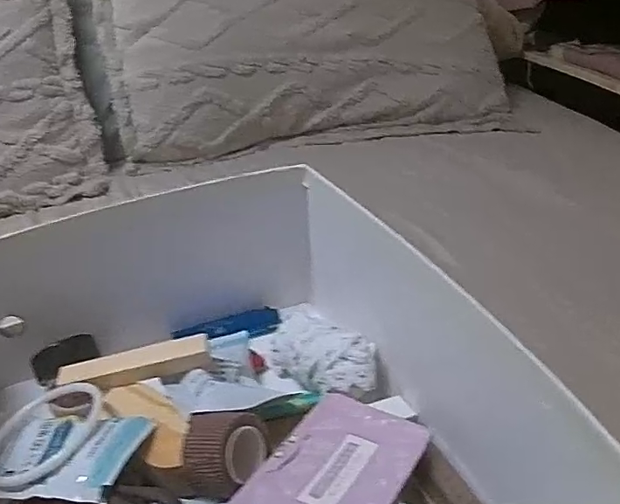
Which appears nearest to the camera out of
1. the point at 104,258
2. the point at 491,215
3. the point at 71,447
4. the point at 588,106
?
the point at 71,447

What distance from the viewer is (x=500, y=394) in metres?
0.22

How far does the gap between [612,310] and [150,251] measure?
39.5cm

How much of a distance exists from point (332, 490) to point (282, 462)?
0.100ft

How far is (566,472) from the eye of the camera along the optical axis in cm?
18.4

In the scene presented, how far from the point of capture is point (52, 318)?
0.34 meters

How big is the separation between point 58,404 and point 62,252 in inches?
3.92

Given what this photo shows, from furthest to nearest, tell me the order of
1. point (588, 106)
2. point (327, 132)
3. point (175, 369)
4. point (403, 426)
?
point (588, 106)
point (327, 132)
point (175, 369)
point (403, 426)

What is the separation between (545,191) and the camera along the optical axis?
0.66 metres

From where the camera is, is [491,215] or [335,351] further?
[491,215]

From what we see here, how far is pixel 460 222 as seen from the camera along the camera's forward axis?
575 millimetres

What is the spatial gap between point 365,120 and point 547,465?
687mm

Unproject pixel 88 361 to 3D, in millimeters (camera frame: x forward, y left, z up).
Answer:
(308, 136, -65)

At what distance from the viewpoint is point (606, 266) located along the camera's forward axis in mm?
502

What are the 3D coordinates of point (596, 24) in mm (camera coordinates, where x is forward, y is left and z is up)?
(995, -632, 526)

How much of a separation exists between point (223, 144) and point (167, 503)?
1.963 ft

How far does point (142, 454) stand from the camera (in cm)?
24.8

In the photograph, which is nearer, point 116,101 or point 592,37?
point 116,101

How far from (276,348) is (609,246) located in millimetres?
413

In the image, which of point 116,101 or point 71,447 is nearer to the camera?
point 71,447

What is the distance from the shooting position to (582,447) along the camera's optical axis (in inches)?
6.87

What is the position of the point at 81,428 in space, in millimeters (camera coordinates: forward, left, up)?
(244, 115, -87)

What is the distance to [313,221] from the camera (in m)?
0.38
